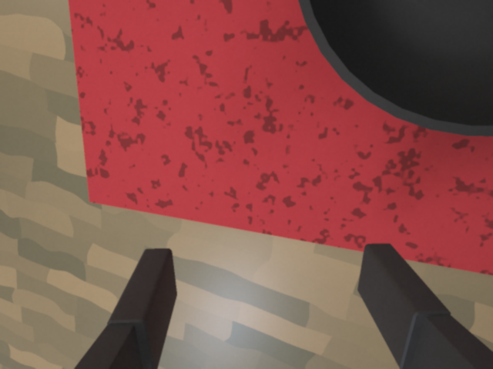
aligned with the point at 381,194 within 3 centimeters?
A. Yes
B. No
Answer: B
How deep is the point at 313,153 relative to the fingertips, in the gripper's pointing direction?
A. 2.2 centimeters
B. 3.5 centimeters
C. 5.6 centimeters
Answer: B
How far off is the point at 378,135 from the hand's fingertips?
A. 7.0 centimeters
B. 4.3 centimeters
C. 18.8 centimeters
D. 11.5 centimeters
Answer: A
